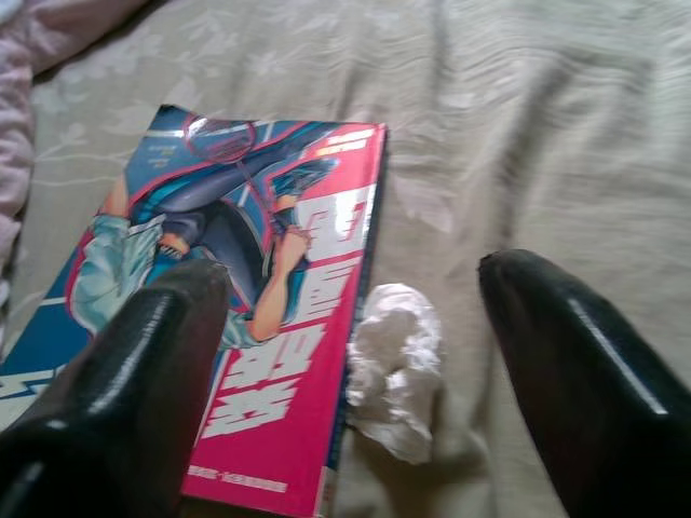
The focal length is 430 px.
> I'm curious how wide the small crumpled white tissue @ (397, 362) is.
The small crumpled white tissue @ (397, 362): about 0.033 m.
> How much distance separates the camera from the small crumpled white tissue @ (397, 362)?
Roughly 0.155 m.
